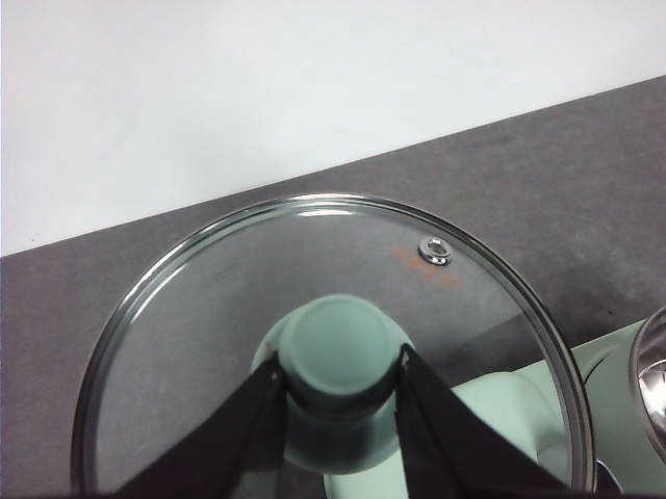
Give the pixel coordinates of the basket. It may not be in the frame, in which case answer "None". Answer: None
Where in the image do you see the lid, and how far from the camera (in mm)? It may not be in the frame, in which case answer "None". Answer: <207, 313>, 174 millimetres
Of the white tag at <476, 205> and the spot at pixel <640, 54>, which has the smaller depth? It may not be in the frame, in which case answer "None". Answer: None
Camera-to-small mint-green knob range? (in mm) Digits only. It may not be in the frame, in which case answer "None". Answer: 112
